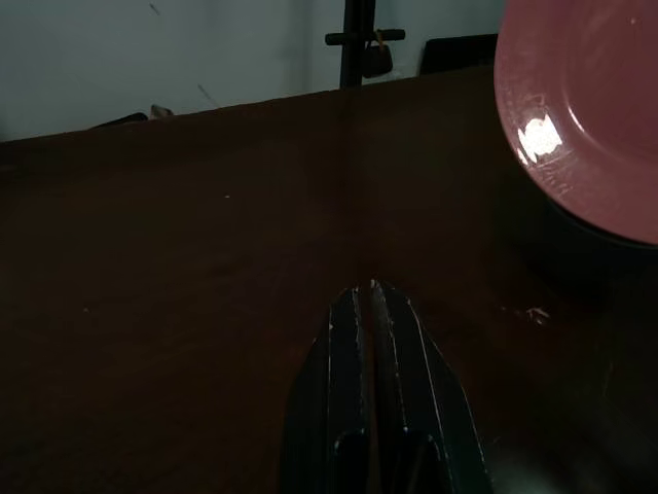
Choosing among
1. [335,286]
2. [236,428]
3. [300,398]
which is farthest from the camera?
[335,286]

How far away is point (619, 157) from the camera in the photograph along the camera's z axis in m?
0.25

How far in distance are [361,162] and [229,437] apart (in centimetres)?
28.6

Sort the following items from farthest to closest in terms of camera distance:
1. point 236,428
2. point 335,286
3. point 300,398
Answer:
point 335,286, point 236,428, point 300,398

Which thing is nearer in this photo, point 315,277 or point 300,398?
point 300,398

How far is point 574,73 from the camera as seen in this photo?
0.26 m

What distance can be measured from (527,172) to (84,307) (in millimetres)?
283

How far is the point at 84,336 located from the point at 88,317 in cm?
1.4

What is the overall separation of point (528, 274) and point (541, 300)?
0.97 inches

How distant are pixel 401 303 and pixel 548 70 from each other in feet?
0.80

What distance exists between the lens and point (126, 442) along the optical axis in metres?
0.20

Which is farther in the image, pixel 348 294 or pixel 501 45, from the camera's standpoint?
pixel 501 45

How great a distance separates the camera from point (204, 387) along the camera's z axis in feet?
0.72

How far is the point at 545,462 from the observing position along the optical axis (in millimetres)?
202

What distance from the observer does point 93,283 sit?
0.27m

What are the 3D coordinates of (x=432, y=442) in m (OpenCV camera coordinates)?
(0.015, 0.030, 0.064)

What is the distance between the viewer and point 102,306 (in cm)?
25.6

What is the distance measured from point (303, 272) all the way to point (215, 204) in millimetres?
108

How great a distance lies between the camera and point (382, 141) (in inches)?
17.68

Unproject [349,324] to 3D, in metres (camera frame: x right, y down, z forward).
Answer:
(0.003, 0.016, 0.087)

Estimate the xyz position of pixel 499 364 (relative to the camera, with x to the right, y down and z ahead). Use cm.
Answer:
(9.5, 6.9, 24.2)

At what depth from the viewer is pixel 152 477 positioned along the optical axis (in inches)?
7.26

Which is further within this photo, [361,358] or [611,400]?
[611,400]
